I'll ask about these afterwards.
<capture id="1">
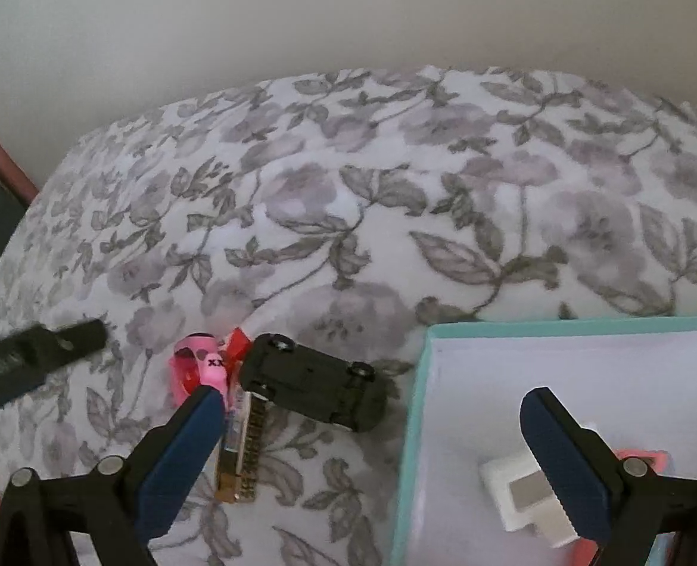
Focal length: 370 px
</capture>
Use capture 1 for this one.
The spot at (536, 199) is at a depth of 20.3 cm.
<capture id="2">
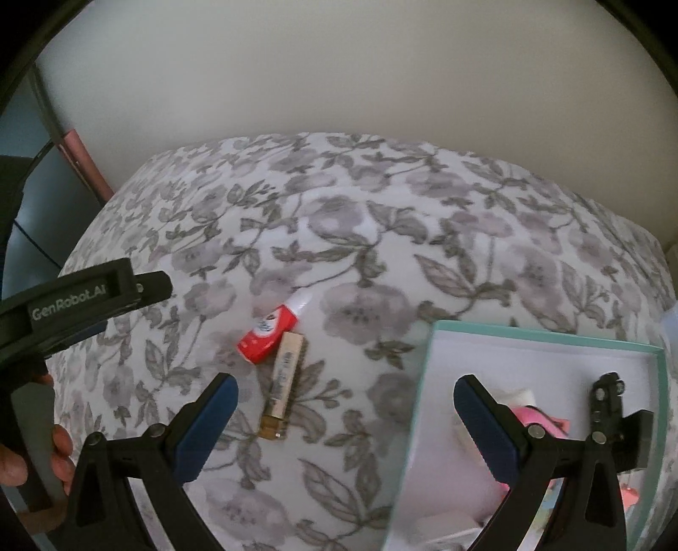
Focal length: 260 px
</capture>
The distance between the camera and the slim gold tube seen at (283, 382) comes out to 17.2 cm.
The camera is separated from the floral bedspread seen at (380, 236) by 24.5 cm.
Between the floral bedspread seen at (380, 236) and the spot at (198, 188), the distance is 32.6 cm.
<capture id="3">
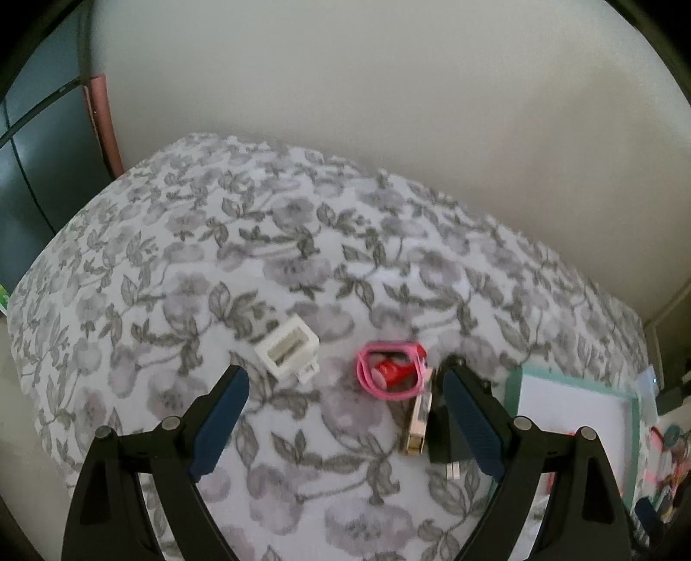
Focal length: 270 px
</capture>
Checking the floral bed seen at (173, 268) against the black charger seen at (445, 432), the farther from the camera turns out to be the floral bed.
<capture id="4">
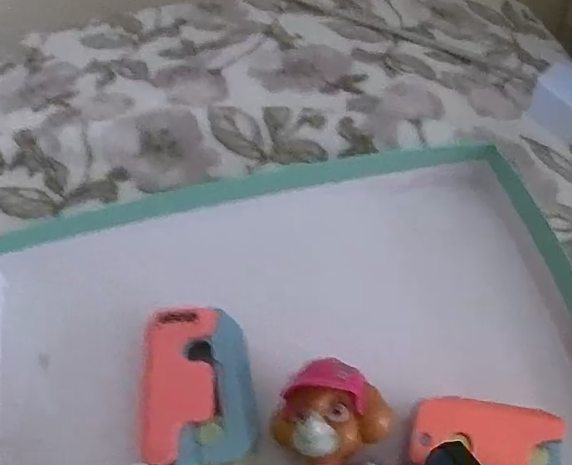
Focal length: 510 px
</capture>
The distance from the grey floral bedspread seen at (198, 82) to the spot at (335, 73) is 9.9 cm.
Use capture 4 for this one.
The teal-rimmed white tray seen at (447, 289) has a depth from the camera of 24.7 cm.
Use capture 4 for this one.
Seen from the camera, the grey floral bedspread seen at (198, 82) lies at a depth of 35.9 cm.
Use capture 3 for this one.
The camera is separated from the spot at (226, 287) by 27.5 cm.
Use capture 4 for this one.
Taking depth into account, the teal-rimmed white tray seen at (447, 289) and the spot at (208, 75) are 22.9 cm apart.
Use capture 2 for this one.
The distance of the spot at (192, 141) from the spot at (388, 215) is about 60.4 cm.
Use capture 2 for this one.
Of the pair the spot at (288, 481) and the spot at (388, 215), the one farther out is the spot at (388, 215).
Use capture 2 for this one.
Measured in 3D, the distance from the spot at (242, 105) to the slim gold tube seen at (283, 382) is 52.8 cm.
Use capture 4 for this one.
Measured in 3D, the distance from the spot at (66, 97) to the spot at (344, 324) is 27.3 cm.
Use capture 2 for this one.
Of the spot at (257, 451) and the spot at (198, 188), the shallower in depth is the spot at (257, 451).
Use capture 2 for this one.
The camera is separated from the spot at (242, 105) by 39.4 cm.
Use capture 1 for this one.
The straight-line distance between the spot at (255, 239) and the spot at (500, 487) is 22.9 cm.
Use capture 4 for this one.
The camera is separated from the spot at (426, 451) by 17.8 cm.
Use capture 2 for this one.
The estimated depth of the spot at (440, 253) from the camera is 22.8 cm.
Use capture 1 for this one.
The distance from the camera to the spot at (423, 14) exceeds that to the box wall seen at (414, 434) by 16.1 cm.
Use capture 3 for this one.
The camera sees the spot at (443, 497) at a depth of 17.3 cm.
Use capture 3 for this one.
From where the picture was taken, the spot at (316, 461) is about 18.9 cm away.
